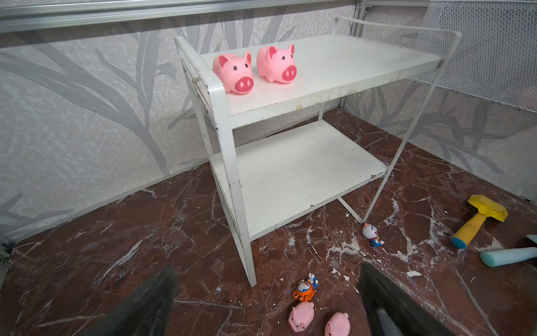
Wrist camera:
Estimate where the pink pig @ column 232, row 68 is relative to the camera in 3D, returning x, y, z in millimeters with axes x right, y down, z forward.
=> [-30, -78, 159]
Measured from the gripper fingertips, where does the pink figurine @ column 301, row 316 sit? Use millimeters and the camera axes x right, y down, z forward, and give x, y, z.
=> [56, 180, 217]
